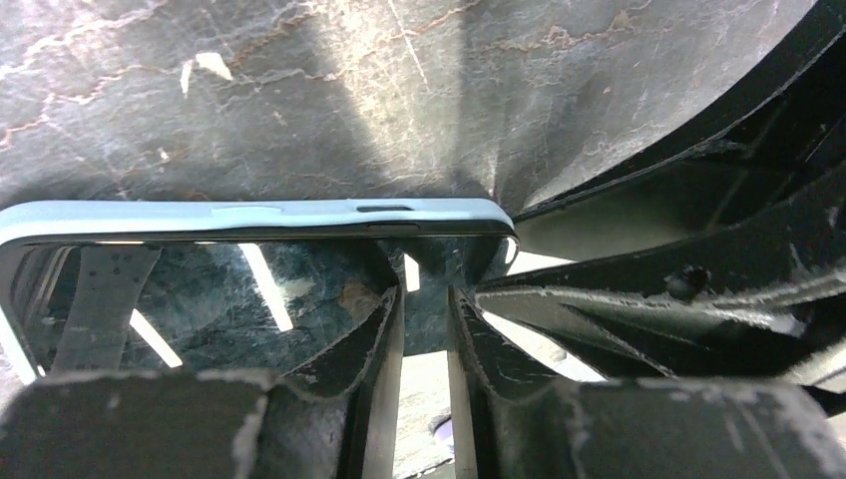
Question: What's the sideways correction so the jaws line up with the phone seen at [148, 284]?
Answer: Left: 7.5cm

